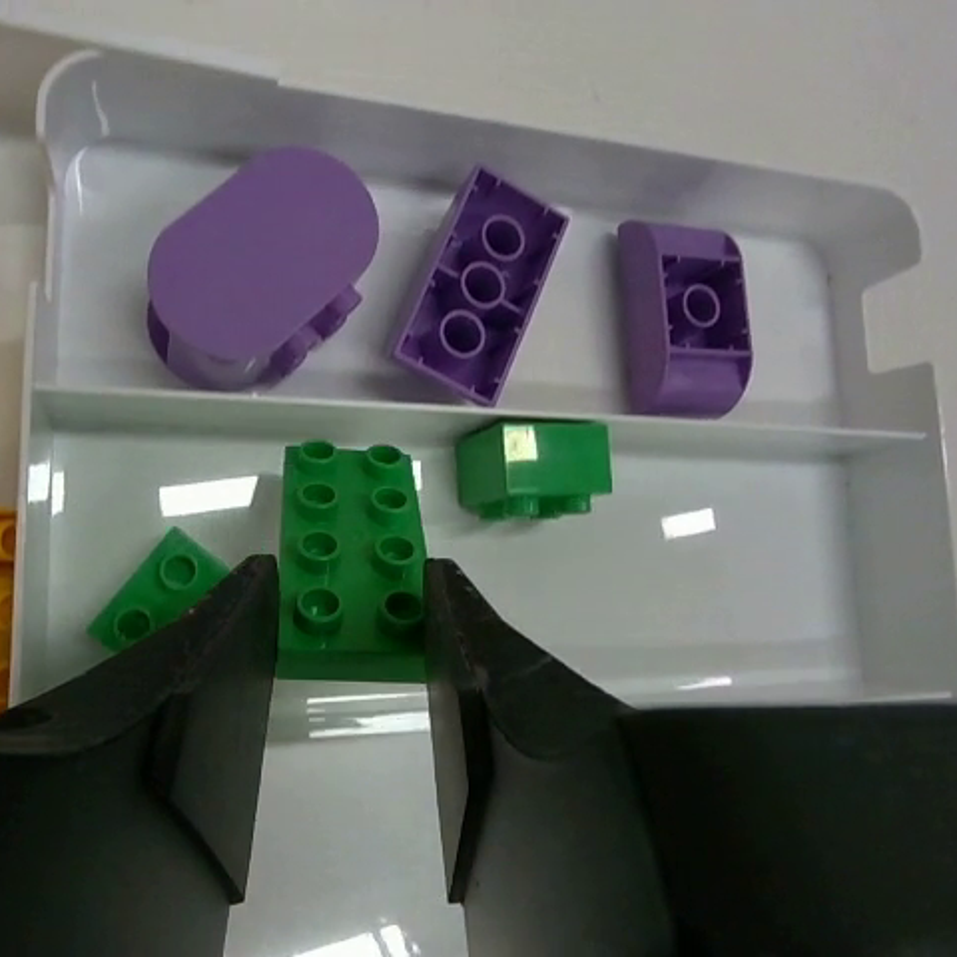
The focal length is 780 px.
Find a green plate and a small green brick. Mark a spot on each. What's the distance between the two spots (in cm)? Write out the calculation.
Green plate: pixel (162, 589), depth ≈ 18.3 cm
Small green brick: pixel (535, 465), depth ≈ 20.1 cm
Gap across the image ≈ 9.6 cm
Depth gap = 20.1 - 18.3 = 1.8 cm
Total distance = √(gap across the image² + depth gap²) = √(9.6² + 1.8²) = 9.8 cm
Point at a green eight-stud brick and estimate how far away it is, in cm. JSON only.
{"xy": [347, 539], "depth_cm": 16.2}
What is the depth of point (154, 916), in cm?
7.4
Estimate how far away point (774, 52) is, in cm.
29.0
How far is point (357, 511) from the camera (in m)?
0.167
